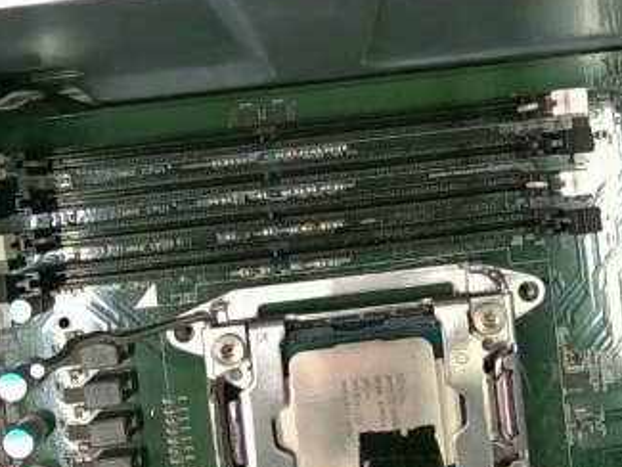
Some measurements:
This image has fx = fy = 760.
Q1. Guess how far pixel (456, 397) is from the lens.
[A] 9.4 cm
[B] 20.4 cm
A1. [B] 20.4 cm

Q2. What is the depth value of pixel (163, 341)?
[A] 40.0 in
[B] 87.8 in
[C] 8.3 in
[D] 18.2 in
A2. [C] 8.3 in

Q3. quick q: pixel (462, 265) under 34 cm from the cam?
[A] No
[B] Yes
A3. [B] Yes

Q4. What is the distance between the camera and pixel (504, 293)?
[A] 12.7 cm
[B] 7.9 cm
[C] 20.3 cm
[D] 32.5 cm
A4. [C] 20.3 cm

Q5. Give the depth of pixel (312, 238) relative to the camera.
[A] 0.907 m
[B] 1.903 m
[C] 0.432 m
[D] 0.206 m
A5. [D] 0.206 m

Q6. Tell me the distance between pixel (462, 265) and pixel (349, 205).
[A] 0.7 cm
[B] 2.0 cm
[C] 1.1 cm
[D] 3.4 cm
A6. [D] 3.4 cm

